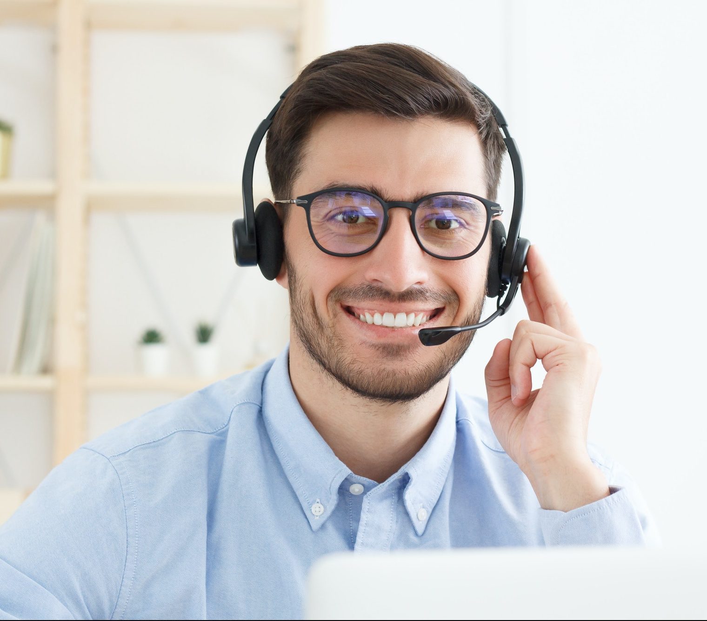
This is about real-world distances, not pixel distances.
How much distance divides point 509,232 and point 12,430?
2008 mm

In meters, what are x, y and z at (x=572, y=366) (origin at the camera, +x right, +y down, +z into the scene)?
(0.37, 0.09, 1.18)

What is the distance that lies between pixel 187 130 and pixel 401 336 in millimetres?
1623

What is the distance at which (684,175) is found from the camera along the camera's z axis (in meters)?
2.34

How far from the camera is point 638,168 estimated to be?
2.43 meters

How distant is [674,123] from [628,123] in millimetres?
155

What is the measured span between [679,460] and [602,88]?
134cm

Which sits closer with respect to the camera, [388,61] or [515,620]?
[515,620]

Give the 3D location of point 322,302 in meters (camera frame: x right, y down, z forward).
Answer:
(-0.06, -0.02, 1.25)

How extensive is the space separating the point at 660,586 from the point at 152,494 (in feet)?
2.87

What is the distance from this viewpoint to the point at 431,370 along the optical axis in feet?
4.08

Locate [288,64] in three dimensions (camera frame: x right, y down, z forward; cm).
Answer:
(-24, -91, 258)

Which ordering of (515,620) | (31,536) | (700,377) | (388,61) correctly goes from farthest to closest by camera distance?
(700,377), (388,61), (31,536), (515,620)

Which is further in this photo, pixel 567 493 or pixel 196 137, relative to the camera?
pixel 196 137

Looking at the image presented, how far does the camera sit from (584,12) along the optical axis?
2.58 metres

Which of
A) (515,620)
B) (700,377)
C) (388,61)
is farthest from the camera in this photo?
(700,377)

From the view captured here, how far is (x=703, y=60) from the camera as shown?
232 centimetres

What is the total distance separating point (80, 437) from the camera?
2285 millimetres

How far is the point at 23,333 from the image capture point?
232cm

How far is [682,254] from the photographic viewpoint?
7.64ft

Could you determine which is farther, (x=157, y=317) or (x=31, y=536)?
(x=157, y=317)

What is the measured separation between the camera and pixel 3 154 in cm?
231

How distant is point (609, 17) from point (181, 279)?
5.99ft
